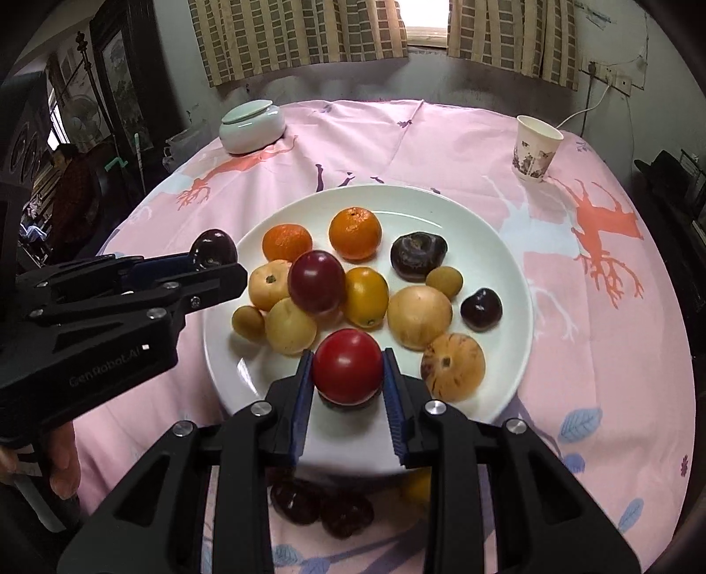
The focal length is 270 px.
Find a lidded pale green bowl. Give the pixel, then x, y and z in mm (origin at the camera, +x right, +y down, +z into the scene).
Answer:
[253, 125], at (-180, -305, 418)

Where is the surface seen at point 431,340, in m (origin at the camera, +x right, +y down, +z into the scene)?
(0.054, 0.034, 0.171)

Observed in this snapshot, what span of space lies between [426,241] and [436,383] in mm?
118

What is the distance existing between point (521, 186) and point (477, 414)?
308 millimetres

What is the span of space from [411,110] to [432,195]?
35.5cm

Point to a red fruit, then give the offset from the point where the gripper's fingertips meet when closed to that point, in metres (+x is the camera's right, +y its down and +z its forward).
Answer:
(347,365), offset (-0.002, -0.006, -0.025)

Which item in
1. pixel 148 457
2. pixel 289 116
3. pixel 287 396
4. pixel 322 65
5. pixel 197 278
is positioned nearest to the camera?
pixel 148 457

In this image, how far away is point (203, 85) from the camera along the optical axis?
99.1cm

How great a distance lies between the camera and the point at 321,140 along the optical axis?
1.408ft

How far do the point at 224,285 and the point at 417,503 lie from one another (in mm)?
175

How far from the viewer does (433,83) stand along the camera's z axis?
30.60 inches

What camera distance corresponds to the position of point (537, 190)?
0.939 ft

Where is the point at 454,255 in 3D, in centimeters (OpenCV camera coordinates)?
(9.4, -3.0, 22.9)

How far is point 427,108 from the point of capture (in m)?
0.472

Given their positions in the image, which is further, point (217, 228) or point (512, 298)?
point (217, 228)

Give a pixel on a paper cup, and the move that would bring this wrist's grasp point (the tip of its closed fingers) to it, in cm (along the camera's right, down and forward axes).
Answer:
(535, 148), offset (24.4, -22.1, 13.1)

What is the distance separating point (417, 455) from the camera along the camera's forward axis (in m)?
0.067

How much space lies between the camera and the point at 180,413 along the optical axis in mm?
180

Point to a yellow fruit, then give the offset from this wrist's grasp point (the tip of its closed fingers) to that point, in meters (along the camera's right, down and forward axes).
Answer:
[417, 486], offset (0.036, 0.072, -0.012)

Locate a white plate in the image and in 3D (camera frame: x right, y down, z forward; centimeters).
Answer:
[486,247], at (11.8, -3.5, 21.2)

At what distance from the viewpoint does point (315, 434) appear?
0.159 metres

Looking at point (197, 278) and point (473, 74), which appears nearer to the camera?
point (197, 278)

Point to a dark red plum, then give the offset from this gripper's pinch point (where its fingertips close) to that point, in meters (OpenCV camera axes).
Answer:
[317,281], offset (-0.021, -0.041, 0.038)
